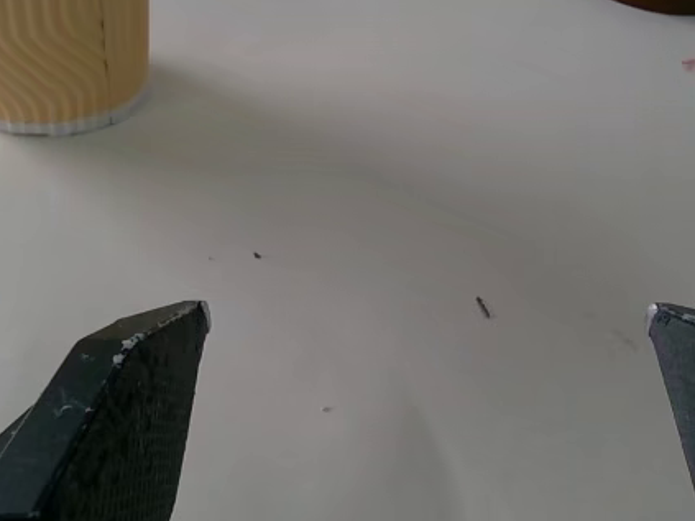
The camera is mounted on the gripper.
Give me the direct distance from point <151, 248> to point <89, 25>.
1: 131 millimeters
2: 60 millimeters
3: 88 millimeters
2
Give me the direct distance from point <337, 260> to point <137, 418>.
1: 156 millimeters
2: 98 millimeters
2
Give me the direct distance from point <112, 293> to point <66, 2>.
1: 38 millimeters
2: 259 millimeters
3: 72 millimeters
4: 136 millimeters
3
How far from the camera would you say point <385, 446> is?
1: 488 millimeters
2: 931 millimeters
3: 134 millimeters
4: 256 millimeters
3
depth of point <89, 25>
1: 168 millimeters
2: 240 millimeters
1
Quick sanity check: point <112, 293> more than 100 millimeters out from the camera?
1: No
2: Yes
2
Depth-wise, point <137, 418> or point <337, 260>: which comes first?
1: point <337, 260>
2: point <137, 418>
2
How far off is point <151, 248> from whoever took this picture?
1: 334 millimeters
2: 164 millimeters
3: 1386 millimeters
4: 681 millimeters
2
